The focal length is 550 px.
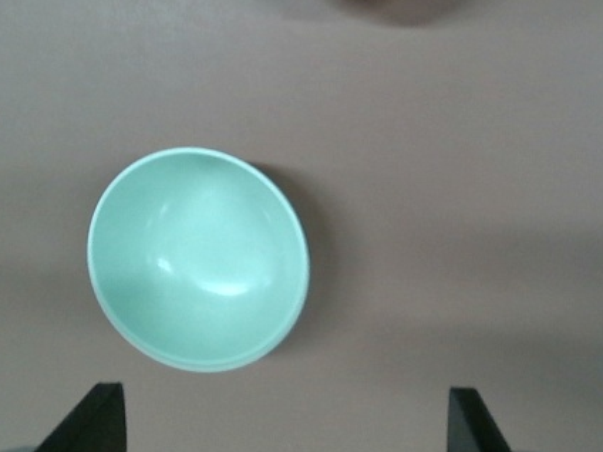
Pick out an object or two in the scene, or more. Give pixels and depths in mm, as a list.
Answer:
- green bowl [198,259]: 379 mm

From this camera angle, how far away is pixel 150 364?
1.353 ft

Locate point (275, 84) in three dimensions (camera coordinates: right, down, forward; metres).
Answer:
(-0.017, -0.091, 0.352)

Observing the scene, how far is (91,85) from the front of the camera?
0.374 meters

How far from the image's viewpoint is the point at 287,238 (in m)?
0.349

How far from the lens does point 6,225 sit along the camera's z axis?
408 millimetres

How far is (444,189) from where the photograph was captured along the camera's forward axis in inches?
13.62

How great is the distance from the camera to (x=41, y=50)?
37.5 cm

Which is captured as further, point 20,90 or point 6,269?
point 6,269

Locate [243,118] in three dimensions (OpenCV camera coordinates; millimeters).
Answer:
(-37, -71, 360)

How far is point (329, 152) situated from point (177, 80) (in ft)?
0.367

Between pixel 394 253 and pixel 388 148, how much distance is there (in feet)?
0.227

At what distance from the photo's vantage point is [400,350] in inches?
14.74

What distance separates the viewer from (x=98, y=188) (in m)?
0.390

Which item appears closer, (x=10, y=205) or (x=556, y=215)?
(x=556, y=215)

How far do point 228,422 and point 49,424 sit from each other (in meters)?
0.144

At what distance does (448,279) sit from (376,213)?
0.064m

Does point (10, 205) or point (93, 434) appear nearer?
point (93, 434)
